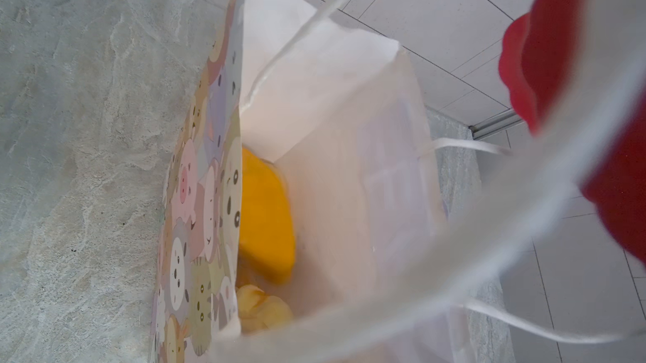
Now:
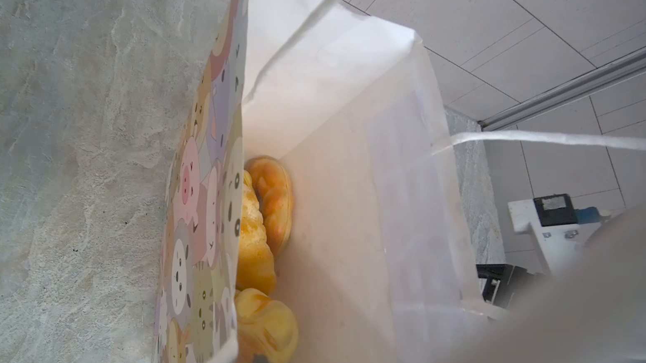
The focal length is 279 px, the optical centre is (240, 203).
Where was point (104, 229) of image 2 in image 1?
[102, 229]
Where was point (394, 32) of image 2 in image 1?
[380, 43]
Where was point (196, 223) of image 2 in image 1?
[193, 221]
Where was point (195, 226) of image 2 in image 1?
[192, 224]
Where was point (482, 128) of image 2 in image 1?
[473, 133]
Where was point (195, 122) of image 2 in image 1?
[192, 124]
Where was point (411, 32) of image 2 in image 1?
[396, 43]
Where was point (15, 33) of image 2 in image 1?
[15, 38]
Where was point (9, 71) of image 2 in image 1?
[9, 74]
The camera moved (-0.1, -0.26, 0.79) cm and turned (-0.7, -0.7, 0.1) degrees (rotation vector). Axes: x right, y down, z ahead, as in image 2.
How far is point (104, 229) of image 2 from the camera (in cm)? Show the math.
Match in image 1: (102, 229)
Lens distortion: small
With the camera's turn undone = (102, 229) rotated by (0.7, 0.7, -0.1) degrees = (106, 226)
Shift in y = 226 - 229 = -3 px, too small to triangulate
Depth by eye ≈ 31.5 cm
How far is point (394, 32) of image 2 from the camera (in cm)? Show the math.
Match in image 1: (380, 43)
Lens distortion: small, but non-square pixels can throw off triangulation
Depth by eye ≈ 16.2 cm
